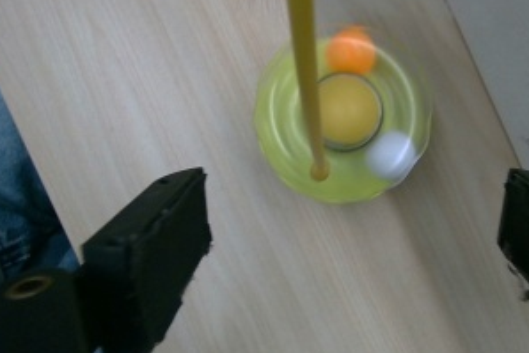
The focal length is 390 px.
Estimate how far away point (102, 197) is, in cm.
22.9
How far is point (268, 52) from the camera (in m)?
0.24
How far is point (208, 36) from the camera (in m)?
0.23
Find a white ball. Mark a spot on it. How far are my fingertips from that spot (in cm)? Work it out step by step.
Where the fingertips would meet: at (351, 187), depth ≈ 11.2 cm
White ball: at (391, 155), depth ≈ 17.2 cm
Forward = object depth - fingertip depth = 17.2 - 11.2 = 6.0 cm
Right of the fingertips ≈ 2.3 cm
Down from the fingertips ≈ -1.1 cm
Total distance = sqrt(forward^2 + right^2 + down^2) = sqrt(6.0^2 + 2.3^2 + (-1.1)^2) = 6.5 cm
